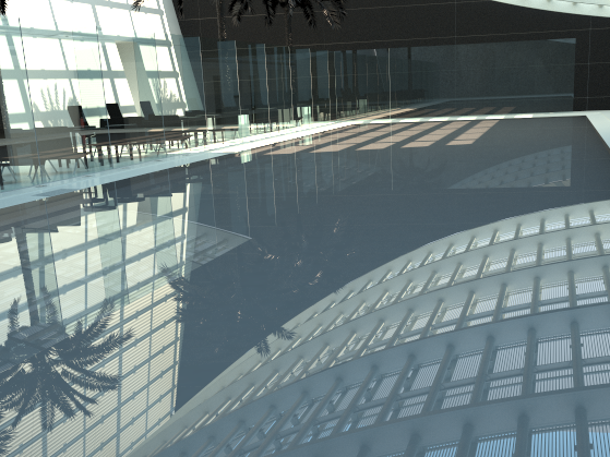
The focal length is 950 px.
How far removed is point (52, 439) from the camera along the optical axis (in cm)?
417

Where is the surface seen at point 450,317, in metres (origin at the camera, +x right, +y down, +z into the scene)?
(0.92, 0.56, 6.05)

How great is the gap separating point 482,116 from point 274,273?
104 ft

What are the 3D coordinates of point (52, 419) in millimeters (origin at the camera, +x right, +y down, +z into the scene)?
(-1193, 892, 4448)

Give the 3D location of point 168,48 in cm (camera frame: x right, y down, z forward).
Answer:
(-306, -395, 2287)

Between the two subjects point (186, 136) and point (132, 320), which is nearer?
point (132, 320)

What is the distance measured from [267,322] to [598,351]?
7.00ft

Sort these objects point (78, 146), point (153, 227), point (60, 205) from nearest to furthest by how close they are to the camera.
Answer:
point (153, 227) < point (60, 205) < point (78, 146)

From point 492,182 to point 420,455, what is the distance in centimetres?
1075

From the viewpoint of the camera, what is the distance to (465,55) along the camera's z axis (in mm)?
38406

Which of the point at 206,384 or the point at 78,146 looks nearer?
the point at 206,384

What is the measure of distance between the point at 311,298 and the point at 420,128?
2571 cm

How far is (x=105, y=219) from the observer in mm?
12004

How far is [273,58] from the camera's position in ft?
102

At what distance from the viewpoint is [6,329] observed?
250 inches

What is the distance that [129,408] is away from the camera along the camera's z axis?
4.55m

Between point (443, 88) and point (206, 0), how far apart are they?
10633mm

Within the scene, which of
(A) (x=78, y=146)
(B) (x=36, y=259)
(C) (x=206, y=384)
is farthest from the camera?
(A) (x=78, y=146)

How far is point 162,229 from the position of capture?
35.7 ft

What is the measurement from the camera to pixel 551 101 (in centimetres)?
3783

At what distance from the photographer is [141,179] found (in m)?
17.6

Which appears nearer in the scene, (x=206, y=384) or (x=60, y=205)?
(x=206, y=384)

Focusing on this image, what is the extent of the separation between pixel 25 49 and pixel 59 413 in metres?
13.3
